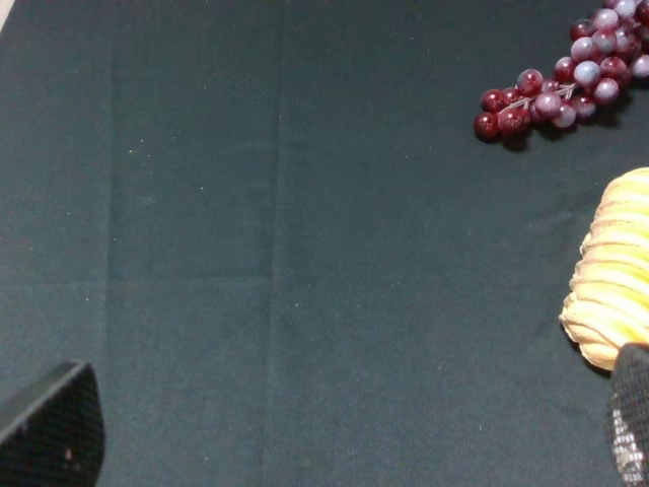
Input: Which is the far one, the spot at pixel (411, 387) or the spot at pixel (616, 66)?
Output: The spot at pixel (616, 66).
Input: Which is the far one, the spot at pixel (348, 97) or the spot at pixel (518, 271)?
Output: The spot at pixel (348, 97).
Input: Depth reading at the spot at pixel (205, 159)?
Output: Approximately 44.2 centimetres.
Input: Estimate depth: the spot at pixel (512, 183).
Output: Approximately 44.4 centimetres.
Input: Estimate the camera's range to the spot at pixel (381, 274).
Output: Approximately 39.8 centimetres.
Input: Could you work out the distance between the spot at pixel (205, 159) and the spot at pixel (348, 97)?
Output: Approximately 12.3 centimetres.
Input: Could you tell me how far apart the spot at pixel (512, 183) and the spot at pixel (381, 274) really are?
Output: Approximately 12.5 centimetres.
